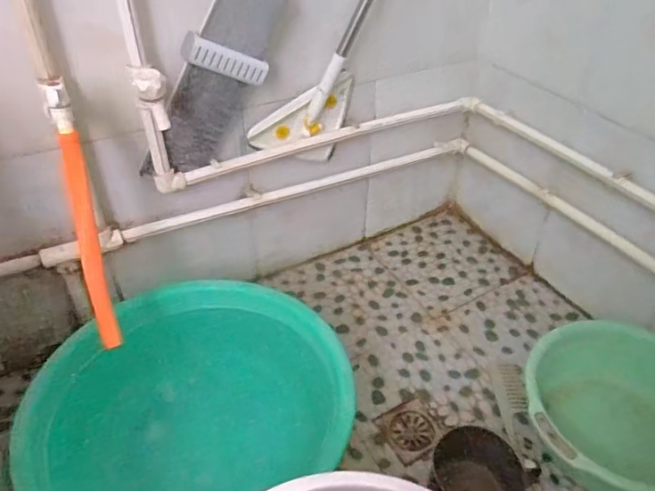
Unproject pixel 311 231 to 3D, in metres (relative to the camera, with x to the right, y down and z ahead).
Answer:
(-0.037, -0.034, 1.255)

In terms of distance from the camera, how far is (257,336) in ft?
3.014

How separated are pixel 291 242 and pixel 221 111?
40.7 cm

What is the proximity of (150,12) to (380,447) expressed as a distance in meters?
0.809

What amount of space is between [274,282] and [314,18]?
0.630 metres

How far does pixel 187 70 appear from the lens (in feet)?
2.820

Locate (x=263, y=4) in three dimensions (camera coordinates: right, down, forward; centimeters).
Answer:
(-10.0, -37.7, 82.4)

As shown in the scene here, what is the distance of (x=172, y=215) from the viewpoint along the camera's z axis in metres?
1.029

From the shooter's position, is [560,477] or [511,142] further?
[511,142]

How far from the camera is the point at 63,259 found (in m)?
0.921

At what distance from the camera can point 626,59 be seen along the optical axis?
0.924 metres

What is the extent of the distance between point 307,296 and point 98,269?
546 millimetres

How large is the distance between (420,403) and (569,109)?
0.689 metres

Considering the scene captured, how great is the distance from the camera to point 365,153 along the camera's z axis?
1219mm

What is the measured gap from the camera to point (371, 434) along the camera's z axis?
94.8 cm

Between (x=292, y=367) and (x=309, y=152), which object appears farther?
(x=309, y=152)

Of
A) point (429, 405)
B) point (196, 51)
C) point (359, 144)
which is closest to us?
point (196, 51)

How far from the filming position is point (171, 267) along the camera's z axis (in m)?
1.135

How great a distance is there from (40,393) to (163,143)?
1.395 ft

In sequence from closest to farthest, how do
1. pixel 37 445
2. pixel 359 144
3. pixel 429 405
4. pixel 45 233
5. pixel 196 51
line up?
pixel 37 445 < pixel 196 51 < pixel 45 233 < pixel 429 405 < pixel 359 144

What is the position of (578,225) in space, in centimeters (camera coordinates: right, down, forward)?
(53.6, -4.2, 110.4)

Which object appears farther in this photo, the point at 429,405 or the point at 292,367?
the point at 429,405

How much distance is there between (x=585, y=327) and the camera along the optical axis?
3.471 feet
